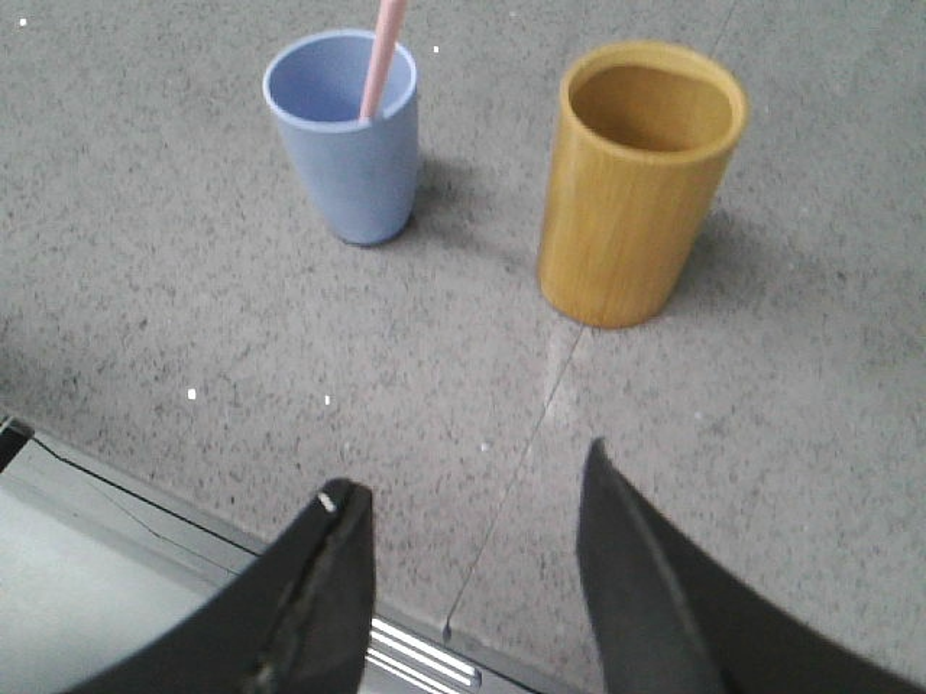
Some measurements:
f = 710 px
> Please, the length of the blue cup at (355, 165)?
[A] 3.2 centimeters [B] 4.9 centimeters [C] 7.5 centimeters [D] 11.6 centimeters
[D] 11.6 centimeters
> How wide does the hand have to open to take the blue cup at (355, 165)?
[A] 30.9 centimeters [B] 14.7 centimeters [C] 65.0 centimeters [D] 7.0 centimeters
[D] 7.0 centimeters
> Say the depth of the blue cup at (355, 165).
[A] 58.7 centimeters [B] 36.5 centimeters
[B] 36.5 centimeters
